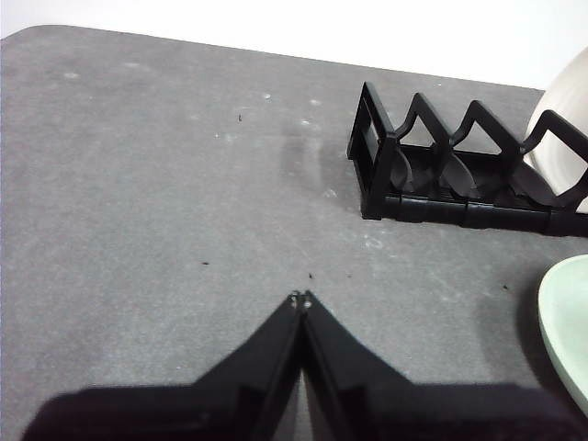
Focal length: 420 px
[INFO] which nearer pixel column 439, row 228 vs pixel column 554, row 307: Pixel column 554, row 307.
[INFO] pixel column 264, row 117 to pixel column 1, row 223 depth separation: 0.20 metres.
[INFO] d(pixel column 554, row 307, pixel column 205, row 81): 0.48 metres.
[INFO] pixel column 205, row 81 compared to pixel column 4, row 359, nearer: Pixel column 4, row 359.
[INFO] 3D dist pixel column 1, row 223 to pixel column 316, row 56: 0.57 metres.
